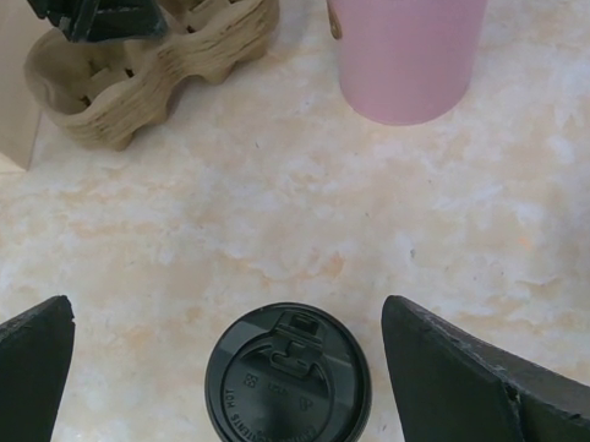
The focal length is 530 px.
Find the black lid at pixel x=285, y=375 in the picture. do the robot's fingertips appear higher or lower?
higher

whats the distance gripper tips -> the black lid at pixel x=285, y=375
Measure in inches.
approx. 5.6 inches

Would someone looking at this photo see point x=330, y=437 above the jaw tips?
no

